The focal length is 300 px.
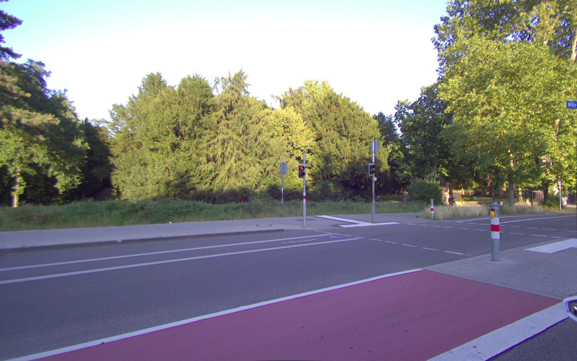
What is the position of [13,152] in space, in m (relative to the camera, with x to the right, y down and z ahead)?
(-28.21, -2.93, 30.08)

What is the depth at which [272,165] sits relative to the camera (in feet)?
114

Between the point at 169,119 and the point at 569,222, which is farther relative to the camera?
the point at 169,119

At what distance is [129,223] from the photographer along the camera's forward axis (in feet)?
45.5

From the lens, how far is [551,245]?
322 inches

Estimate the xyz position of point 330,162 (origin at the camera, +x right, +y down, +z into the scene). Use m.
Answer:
(5.39, -2.61, 40.07)

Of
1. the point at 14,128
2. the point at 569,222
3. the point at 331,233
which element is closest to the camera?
the point at 331,233

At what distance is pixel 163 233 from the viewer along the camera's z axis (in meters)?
10.6

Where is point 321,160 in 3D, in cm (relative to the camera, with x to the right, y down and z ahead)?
(407, -286, 3941)

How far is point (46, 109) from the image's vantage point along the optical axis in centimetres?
3351

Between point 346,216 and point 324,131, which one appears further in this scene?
point 324,131

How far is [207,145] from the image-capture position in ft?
115

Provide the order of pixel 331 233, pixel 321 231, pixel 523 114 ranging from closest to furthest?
1. pixel 331 233
2. pixel 321 231
3. pixel 523 114

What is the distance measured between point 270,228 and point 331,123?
108 ft

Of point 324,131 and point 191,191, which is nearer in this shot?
point 191,191

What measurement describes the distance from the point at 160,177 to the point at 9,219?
66.0ft

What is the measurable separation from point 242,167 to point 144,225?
74.3ft

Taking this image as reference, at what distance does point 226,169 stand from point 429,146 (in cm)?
3175

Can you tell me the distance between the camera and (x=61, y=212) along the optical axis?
1328 cm

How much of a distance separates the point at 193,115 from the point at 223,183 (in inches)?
321

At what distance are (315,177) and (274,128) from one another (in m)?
8.26

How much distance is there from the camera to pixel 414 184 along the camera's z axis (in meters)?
35.8

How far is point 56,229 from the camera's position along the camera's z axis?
11469 millimetres
